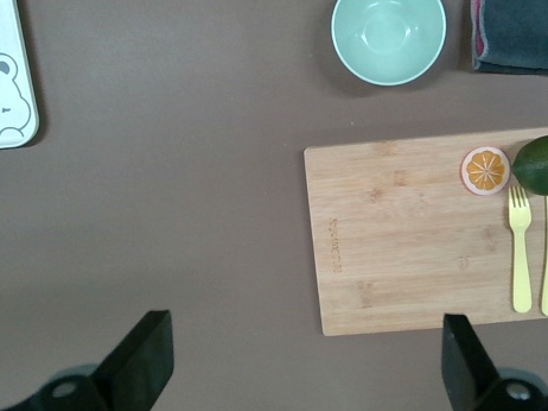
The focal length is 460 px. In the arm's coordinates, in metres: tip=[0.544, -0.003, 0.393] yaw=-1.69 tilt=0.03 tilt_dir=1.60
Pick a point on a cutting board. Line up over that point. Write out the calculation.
Cutting board: at (412, 250)
Going straight down, the gripper lands at: (339, 169)
Offset right in the picture ≈ 0.087 m
Offset up in the picture ≈ -0.100 m
Picture right, in the arm's axes = (cos(yaw), sin(yaw)) = (cos(-1.69), sin(-1.69)) = (-0.119, -0.993)
Picture up, in the arm's axes = (-sin(yaw), cos(yaw)) = (0.993, -0.119)
Move = offset right × picture right + offset up × picture up = 0.087 × (-0.119, -0.993) + (-0.100) × (0.993, -0.119) = (-0.110, -0.074) m
Goal = tip + move = (0.544, -0.003) + (-0.110, -0.074) = (0.434, -0.077) m
Length of the move = √((-0.110)² + (-0.074)²) = 0.133 m
Lined up before the move (within 0.02 m)? 0.133 ≥ 0.02, so no
